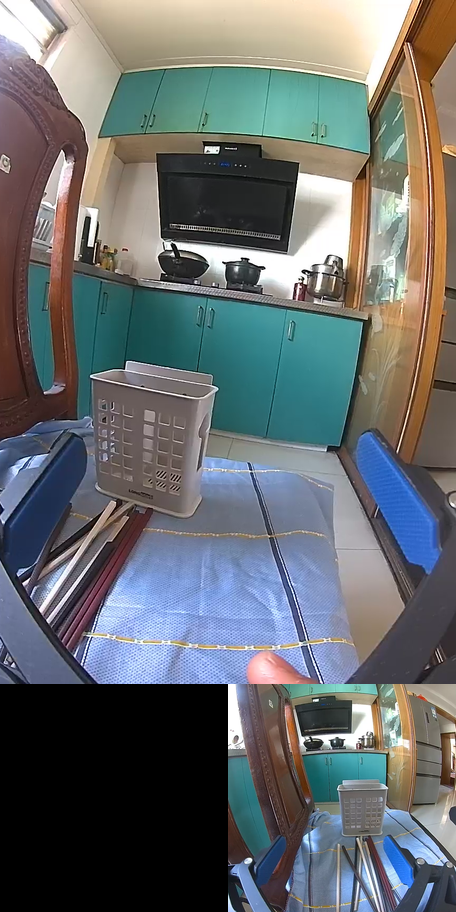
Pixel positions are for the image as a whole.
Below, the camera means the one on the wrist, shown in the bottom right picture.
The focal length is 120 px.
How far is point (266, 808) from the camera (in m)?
0.22
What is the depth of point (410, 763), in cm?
109.8
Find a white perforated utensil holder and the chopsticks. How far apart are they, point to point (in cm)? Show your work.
White perforated utensil holder: at (362, 809), depth ~ 37.6 cm
Chopsticks: at (369, 875), depth ~ 24.9 cm
Offset in the image plane ~ 15.8 cm
Depth offset = 37.6 - 24.9 = 12.7 cm
Total distance = sqrt(offset in the image plane**2 + depth offset**2) = sqrt(15.8**2 + 12.7**2) = 20.3 cm
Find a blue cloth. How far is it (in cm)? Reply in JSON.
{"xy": [323, 852], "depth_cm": 33.8}
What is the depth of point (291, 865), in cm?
21.5
